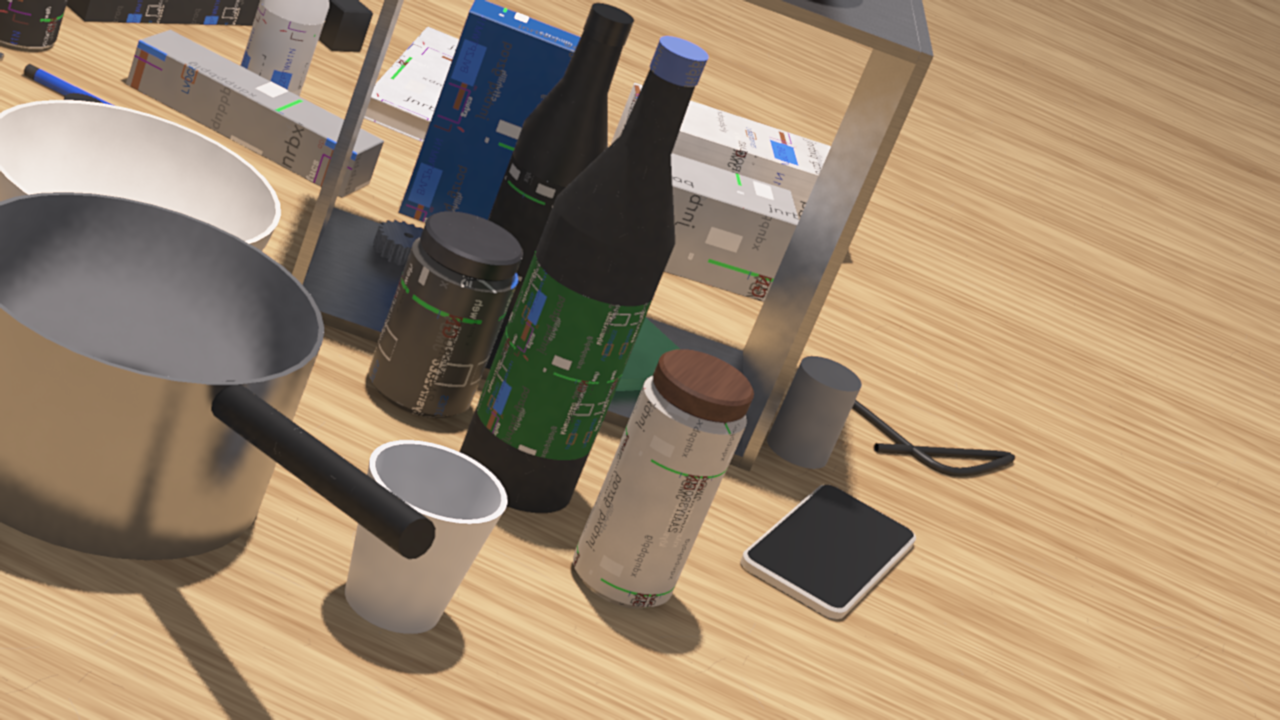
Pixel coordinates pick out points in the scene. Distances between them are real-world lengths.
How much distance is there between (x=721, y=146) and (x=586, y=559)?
619 mm

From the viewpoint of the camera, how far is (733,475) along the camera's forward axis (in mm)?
1669

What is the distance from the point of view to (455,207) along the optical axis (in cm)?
183.6

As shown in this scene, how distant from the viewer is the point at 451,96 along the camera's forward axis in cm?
180.0

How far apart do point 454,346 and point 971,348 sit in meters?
0.59

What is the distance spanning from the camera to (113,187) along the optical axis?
1.65m

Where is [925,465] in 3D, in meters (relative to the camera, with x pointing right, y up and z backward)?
(0.205, -0.076, -1.789)

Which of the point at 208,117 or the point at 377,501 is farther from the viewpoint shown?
the point at 208,117

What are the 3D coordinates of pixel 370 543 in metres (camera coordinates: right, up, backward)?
(-0.145, -0.099, -1.344)

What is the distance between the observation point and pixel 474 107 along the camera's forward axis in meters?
1.80

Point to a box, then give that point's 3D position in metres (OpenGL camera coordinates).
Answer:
[484, 109], at (-0.112, 0.181, -1.802)

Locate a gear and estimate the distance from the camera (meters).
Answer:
[396, 240], 1.744 meters

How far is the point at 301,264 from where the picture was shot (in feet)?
5.34

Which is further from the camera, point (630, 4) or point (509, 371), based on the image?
point (630, 4)

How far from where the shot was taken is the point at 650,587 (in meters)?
1.46

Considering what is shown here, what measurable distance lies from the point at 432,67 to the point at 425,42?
53mm

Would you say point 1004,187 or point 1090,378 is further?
point 1004,187

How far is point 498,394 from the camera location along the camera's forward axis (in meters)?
1.51

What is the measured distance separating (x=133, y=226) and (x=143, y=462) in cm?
19.8
